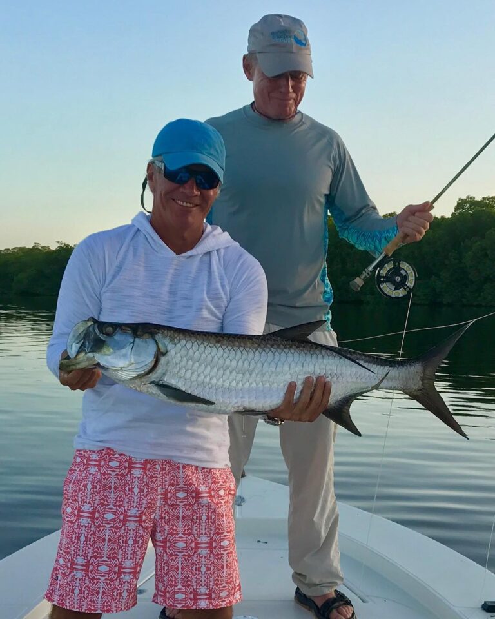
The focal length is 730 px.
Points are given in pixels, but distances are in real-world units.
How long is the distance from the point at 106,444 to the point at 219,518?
0.53 metres

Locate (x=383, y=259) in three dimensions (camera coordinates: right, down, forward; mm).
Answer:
(949, -348, 5105)

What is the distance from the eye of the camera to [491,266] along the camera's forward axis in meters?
61.6

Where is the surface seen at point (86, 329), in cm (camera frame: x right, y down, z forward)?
(-59, 7, 268)

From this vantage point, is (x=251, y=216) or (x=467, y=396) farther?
(x=467, y=396)

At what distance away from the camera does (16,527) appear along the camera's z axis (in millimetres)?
8516

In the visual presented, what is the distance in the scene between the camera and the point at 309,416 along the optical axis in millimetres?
3031

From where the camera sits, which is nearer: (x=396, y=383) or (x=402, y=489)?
(x=396, y=383)

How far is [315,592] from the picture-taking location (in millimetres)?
3893

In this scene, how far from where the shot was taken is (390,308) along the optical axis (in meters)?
69.6

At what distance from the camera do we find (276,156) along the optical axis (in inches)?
159

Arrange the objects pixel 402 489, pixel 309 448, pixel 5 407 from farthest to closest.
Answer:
pixel 5 407
pixel 402 489
pixel 309 448

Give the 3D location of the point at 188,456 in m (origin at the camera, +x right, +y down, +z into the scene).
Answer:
(-0.23, 0.58, 2.87)

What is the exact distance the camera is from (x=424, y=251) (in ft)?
215

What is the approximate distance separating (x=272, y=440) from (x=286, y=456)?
8.74 m

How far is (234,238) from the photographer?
4.06 metres

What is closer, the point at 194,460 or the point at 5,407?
the point at 194,460

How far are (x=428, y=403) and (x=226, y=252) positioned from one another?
3.71 ft

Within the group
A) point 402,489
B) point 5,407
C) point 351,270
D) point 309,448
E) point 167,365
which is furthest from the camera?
point 351,270

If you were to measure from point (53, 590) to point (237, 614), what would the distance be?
1.39 metres

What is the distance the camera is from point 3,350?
29438 mm

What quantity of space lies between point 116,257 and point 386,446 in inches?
422

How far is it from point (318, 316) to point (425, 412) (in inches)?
528
